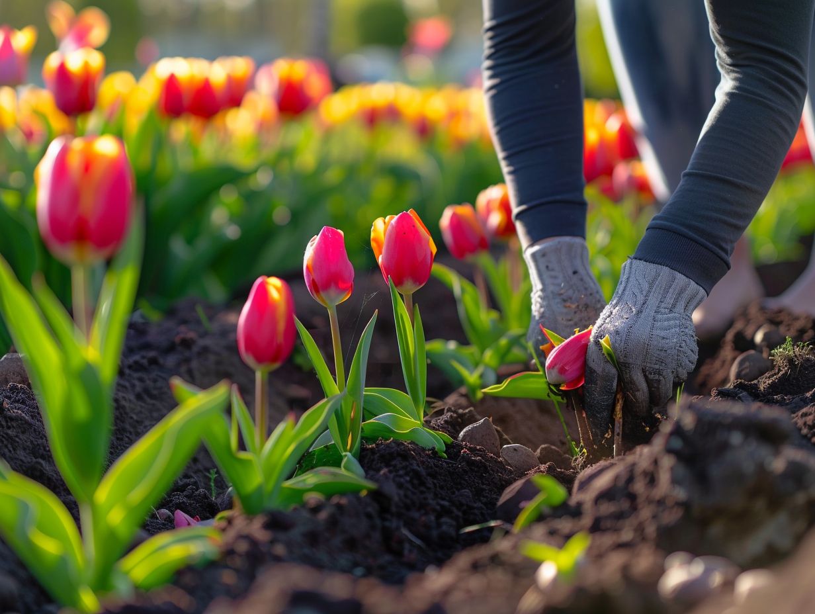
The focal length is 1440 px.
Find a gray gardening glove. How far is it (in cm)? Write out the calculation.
Position in the image: (642, 343)
Edge pixels: (600, 437), (673, 269)
Size in pixels = √((673 - 600)² + (437 - 269)²) = 183 px
Actual size ≈ 14.9 cm
Distance = focal length × actual size / size in pixels = 1440 × 14.9 / 183 = 117.2 cm
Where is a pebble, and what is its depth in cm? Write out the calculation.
Position in the image: (694, 577)
Edge pixels: (657, 586), (737, 568)
Size in pixels = √((737 - 657)² + (586 - 568)²) = 82 px
Actual size ≈ 5.0 cm
Distance = focal length × actual size / size in pixels = 1440 × 5.0 / 82 = 87.8 cm
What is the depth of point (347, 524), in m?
1.013
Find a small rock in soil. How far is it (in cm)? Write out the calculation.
Position in the image: (516, 499)
Edge pixels: (498, 519), (531, 480)
Size in pixels = √((531 - 498)² + (519 - 480)²) = 51 px
Actual size ≈ 3.8 cm
Distance = focal length × actual size / size in pixels = 1440 × 3.8 / 51 = 107.3 cm
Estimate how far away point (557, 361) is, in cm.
116.5
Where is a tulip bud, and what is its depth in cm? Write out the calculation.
Position in the image: (83, 198)
Edge pixels: (78, 263), (88, 136)
Size in pixels = √((88 - 78)² + (263 - 136)²) = 127 px
Actual size ≈ 7.9 cm
Distance = focal length × actual size / size in pixels = 1440 × 7.9 / 127 = 89.6 cm
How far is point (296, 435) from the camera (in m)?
1.047
